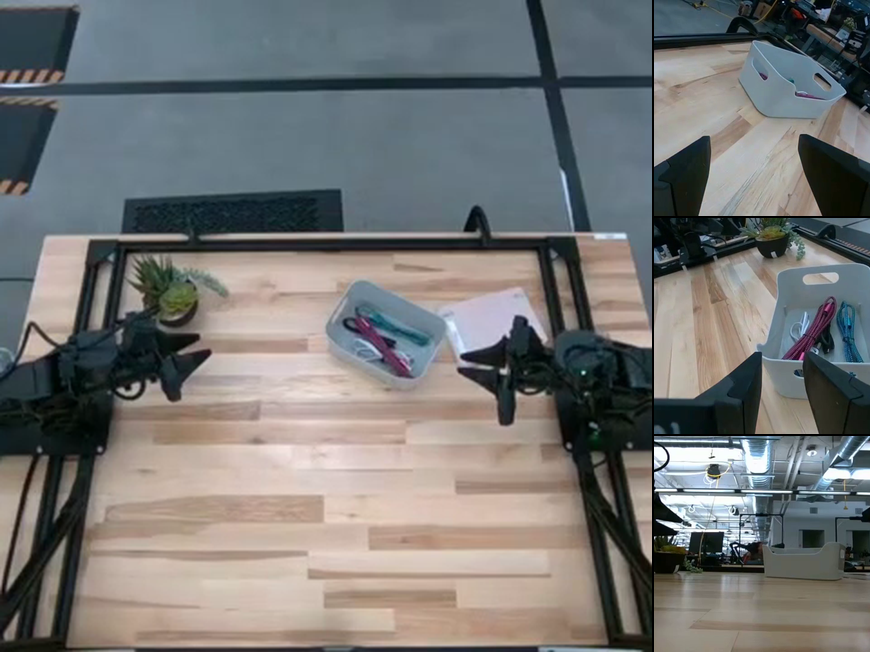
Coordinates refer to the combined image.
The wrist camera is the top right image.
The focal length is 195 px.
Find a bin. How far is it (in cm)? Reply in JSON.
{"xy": [789, 84], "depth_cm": 30.4}
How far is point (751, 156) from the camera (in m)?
0.264
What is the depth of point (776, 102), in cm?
33.5
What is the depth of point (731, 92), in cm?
36.0
